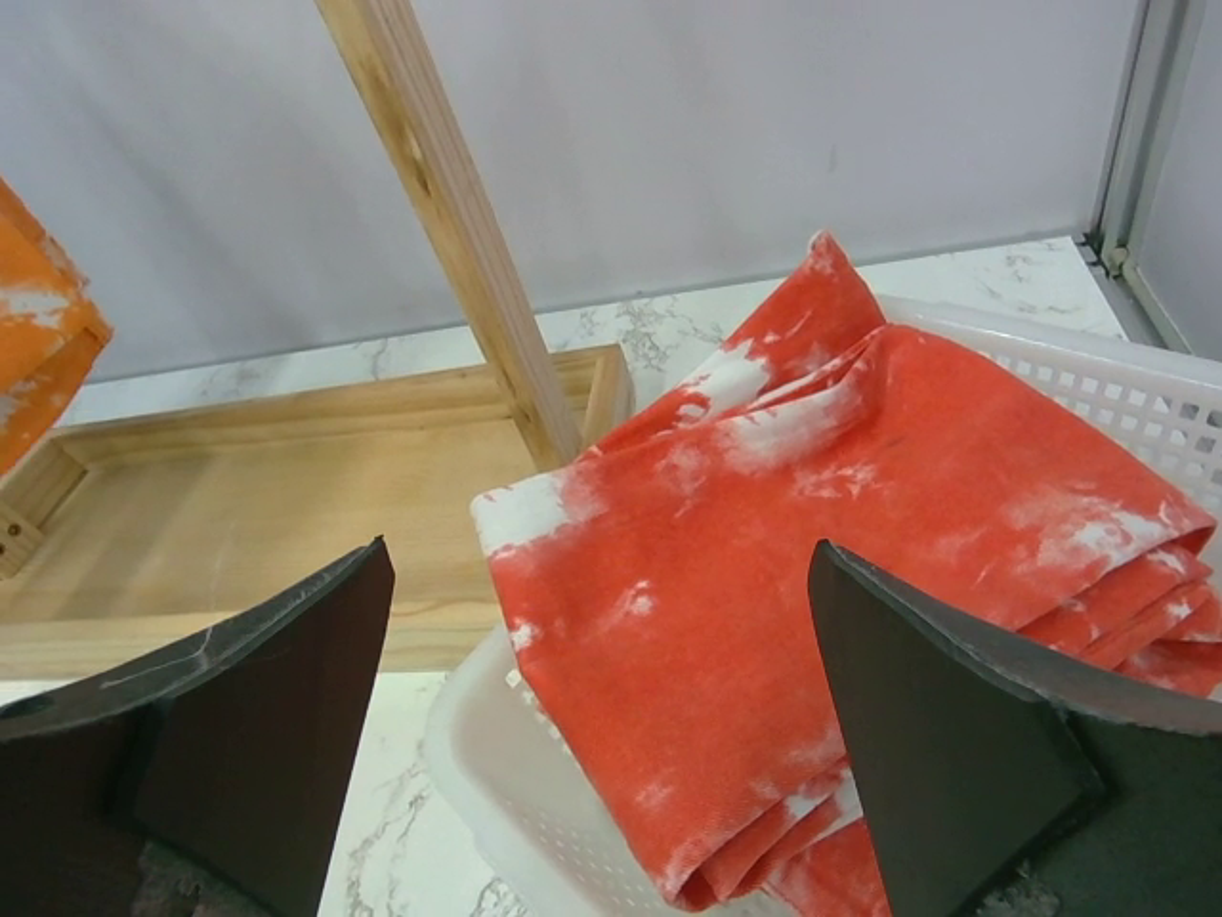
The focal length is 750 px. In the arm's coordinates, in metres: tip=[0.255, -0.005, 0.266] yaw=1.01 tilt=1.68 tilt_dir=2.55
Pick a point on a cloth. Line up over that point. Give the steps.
Cloth: pixel (646, 562)
Going straight down, the gripper lands at: (702, 804)
Gap right in the image ~ -0.016 m
Gap up in the image ~ 0.109 m
Image right, in the arm's axes = (cos(yaw), sin(yaw)) = (cos(1.01), sin(1.01)) = (0.532, 0.847)
Image up, in the arm's axes = (-sin(yaw), cos(yaw)) = (-0.847, 0.532)
Move = gap right * image right + gap up * image up = -0.016 * (0.532, 0.847) + 0.109 * (-0.847, 0.532) = (-0.101, 0.044) m
New position = tip + move = (0.255, -0.005) + (-0.101, 0.044) = (0.154, 0.039) m
Length of the move = sqrt((-0.101)**2 + 0.044**2) = 0.110 m
Lined up already (within 0.02 m)? 0.110 >= 0.02, so no
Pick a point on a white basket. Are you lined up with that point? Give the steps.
White basket: pixel (503, 765)
Going straight down, the gripper lands at: (702, 804)
Gap right in the image ~ -0.088 m
Gap up in the image ~ 0.045 m
Image right, in the arm's axes = (cos(yaw), sin(yaw)) = (cos(1.01), sin(1.01)) = (0.532, 0.847)
Image up, in the arm's axes = (-sin(yaw), cos(yaw)) = (-0.847, 0.532)
Move = gap right * image right + gap up * image up = -0.088 * (0.532, 0.847) + 0.045 * (-0.847, 0.532) = (-0.085, -0.051) m
New position = tip + move = (0.255, -0.005) + (-0.085, -0.051) = (0.170, -0.056) m
Length of the move = sqrt((-0.085)**2 + (-0.051)**2) = 0.099 m
Lined up (within 0.02 m)? 0.099 >= 0.02, so no
